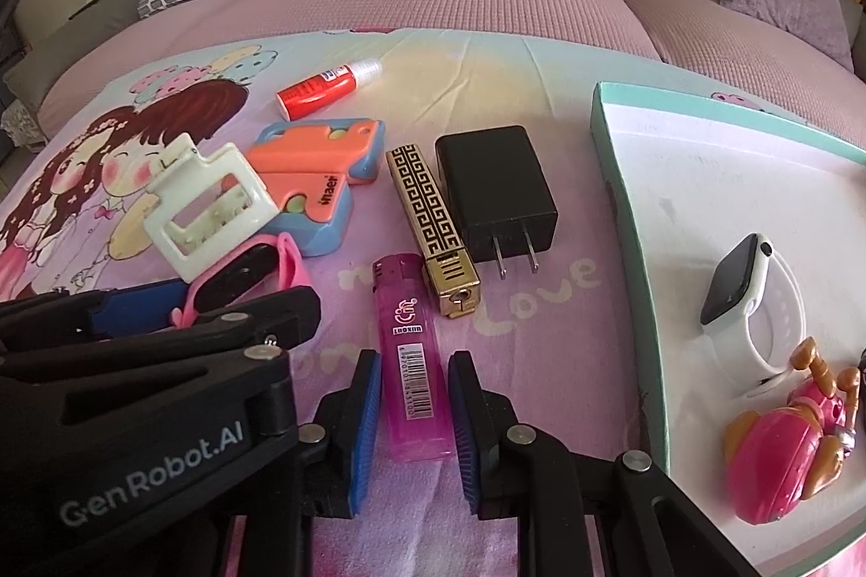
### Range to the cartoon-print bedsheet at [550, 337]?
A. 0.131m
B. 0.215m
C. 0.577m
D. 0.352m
A

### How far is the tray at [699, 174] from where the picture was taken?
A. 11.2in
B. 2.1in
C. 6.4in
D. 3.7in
C

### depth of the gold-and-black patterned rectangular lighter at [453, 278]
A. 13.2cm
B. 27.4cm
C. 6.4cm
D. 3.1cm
A

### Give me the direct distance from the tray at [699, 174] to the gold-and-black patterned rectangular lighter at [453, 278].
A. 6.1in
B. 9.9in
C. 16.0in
A

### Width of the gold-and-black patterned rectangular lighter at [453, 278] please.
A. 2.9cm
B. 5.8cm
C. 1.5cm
C

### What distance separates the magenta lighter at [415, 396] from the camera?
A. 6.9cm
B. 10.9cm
B

